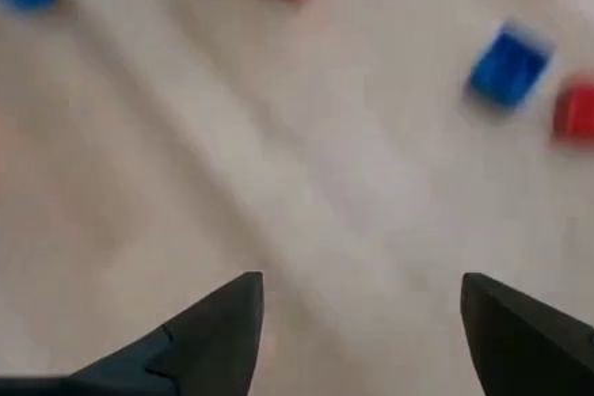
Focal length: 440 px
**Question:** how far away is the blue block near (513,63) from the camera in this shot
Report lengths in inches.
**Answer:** Its depth is about 9.3 inches.

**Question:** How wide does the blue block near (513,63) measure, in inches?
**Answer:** Roughly 1.2 inches.

